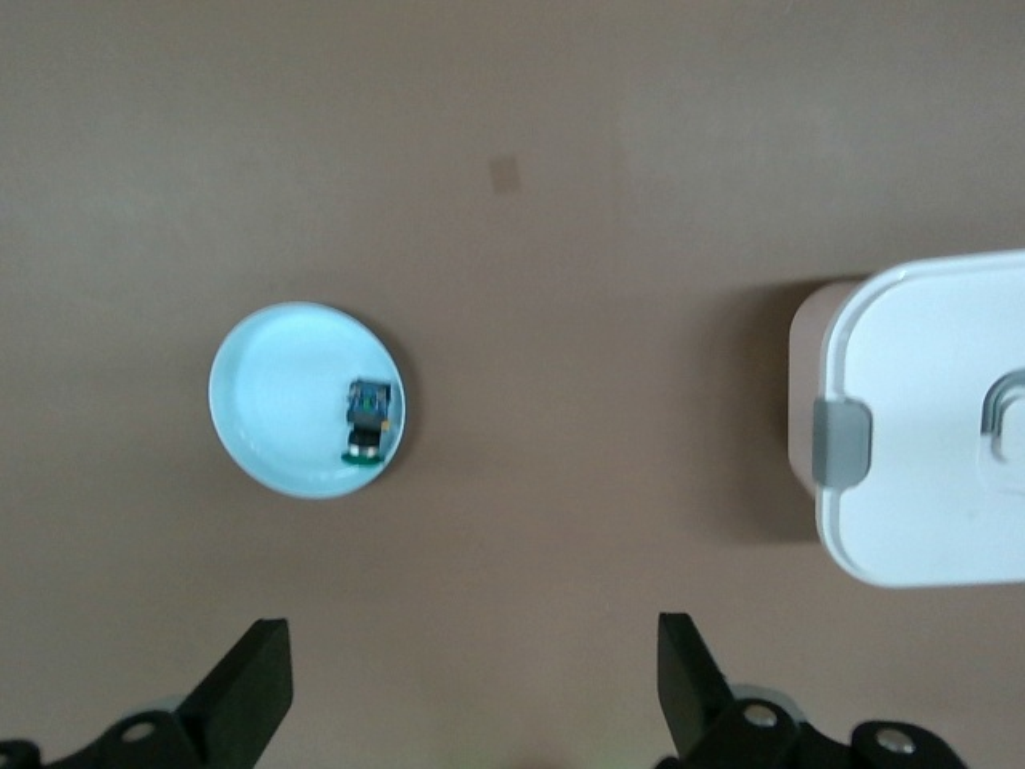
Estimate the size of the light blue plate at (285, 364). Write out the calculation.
Physical span ~ 18.6 cm
Opposite edges: (306, 303), (306, 497)
Span in the image = 497 - 303 = 194 px
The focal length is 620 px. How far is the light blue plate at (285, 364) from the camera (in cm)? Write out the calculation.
Depth = focal length * physical span / span in the image = 620 * 18.6 / 194 = 59.4 cm
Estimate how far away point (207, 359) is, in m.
0.59
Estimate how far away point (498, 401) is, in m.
0.59
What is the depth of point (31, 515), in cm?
63.3
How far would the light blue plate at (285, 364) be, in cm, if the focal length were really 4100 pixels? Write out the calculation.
Depth = focal length * physical span / span in the image = 4100 * 18.6 / 194 = 393.1 cm
